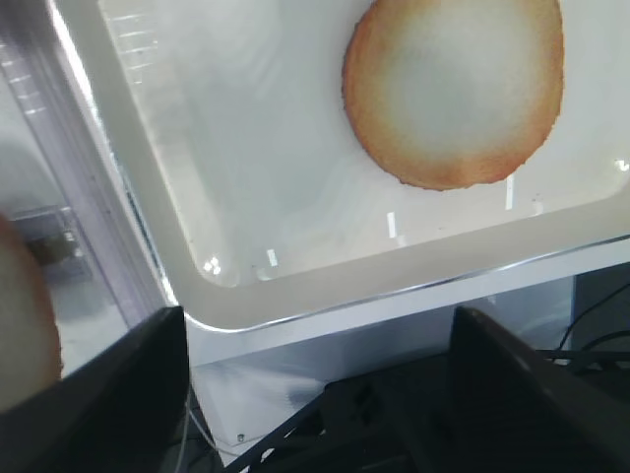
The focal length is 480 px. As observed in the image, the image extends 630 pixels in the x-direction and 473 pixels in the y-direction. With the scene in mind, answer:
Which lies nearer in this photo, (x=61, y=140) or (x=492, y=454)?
(x=492, y=454)

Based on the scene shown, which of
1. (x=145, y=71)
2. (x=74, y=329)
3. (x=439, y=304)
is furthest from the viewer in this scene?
(x=439, y=304)

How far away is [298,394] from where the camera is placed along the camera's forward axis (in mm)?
581

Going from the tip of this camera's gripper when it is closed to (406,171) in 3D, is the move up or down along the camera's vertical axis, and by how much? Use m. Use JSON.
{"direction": "up", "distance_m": 0.047}

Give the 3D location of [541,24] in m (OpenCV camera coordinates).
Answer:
(0.089, -0.075, 0.192)

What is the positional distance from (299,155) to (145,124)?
0.218 feet

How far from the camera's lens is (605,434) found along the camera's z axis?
6.6 cm

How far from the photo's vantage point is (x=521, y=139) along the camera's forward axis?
0.693 feet

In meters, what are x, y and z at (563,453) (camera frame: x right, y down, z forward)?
(0.035, 0.034, 0.070)

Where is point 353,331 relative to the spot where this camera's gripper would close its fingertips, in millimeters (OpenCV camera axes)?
(42, 104, 425)

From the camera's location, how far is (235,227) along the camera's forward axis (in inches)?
9.04

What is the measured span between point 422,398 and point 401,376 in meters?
0.072

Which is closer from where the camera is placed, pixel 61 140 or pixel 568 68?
pixel 61 140

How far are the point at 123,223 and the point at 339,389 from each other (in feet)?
1.345

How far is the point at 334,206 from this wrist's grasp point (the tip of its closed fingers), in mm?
116

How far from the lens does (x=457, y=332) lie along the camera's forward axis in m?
0.113

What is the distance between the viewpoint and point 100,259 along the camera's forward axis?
0.737ft

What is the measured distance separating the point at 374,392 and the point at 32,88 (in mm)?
439

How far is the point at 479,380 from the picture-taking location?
101 mm

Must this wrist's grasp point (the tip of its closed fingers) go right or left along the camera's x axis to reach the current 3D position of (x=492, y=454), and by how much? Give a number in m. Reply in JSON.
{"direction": "right", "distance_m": 0.034}

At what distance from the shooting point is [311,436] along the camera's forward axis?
18.36 inches

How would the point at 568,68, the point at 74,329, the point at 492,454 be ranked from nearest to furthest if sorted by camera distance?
the point at 492,454 → the point at 568,68 → the point at 74,329

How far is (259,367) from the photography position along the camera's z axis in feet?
1.813

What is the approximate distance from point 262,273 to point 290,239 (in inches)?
0.92

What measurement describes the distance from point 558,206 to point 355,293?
117mm

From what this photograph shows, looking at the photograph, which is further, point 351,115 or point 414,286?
point 414,286

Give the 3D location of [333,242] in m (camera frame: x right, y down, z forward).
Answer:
(0.009, 0.014, 0.242)
